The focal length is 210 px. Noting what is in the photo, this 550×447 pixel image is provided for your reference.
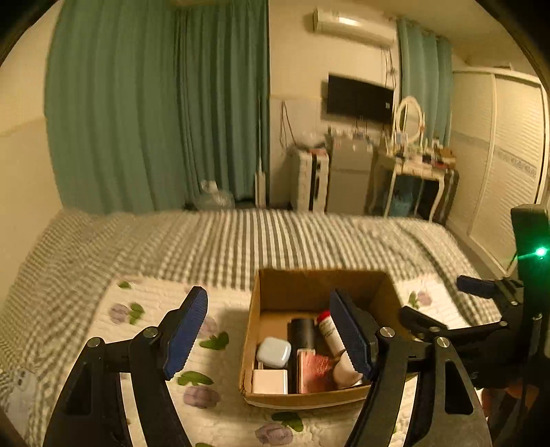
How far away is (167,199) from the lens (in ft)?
5.685

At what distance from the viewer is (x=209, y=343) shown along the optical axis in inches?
11.65

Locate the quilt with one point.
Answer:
[220,423]

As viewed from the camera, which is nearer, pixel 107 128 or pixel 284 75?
pixel 107 128

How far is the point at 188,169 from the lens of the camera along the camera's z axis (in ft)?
6.887

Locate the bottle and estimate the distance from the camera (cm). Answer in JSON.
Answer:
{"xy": [332, 335], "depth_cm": 29.3}

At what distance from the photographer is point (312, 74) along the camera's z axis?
159.1 centimetres

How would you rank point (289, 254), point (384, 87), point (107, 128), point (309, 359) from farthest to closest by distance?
1. point (384, 87)
2. point (107, 128)
3. point (289, 254)
4. point (309, 359)

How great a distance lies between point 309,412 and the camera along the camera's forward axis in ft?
0.688

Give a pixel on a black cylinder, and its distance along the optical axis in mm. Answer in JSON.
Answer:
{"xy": [303, 332], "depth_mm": 313}

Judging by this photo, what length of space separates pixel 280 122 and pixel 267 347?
80.94 inches

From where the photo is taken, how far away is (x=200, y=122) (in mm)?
1892

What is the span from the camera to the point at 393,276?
16.36 inches

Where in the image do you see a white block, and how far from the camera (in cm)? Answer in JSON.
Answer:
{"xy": [270, 382], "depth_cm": 24.0}

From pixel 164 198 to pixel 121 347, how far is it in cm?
185.4

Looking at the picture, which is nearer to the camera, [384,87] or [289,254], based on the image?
[289,254]

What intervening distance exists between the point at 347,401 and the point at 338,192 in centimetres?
185.7

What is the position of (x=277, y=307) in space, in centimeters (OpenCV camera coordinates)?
(1.8, 12.8, 35.8)

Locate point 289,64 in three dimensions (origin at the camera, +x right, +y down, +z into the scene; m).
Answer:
(0.217, -1.665, 1.558)

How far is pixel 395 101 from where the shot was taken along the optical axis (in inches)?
63.42

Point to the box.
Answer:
(249, 344)

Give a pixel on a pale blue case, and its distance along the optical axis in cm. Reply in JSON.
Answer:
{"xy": [274, 351], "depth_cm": 28.2}

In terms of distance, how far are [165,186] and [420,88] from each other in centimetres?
284.1
